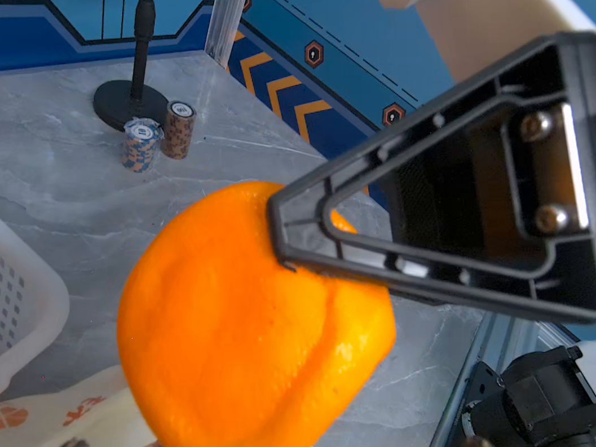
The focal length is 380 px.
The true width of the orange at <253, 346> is 6.3 cm.
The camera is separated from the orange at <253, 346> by 8.8 cm.
